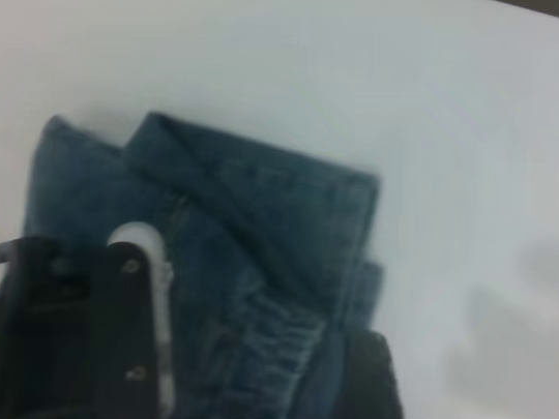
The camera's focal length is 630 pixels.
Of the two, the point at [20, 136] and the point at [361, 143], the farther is the point at [20, 136].
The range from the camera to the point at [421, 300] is 0.402 meters.
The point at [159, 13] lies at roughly 0.487 meters from the camera.
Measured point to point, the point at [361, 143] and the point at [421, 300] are 0.112 meters apart.
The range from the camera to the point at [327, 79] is 0.444 meters.
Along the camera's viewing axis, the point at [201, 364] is 0.391 meters out.
